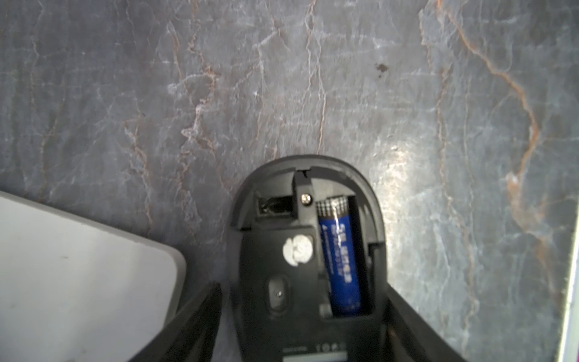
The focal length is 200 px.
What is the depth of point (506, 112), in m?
0.103
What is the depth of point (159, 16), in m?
0.115
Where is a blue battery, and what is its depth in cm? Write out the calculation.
Pixel: (342, 281)
Opposite edges: (324, 258), (354, 254)
Size in the image = √((354 - 324)² + (258 - 254)²) = 30 px
Physical size ≈ 1.2 cm
Depth = focal length × physical size / size in the image = 200 × 1.2 / 30 = 8.0 cm
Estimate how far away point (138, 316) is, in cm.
9.0
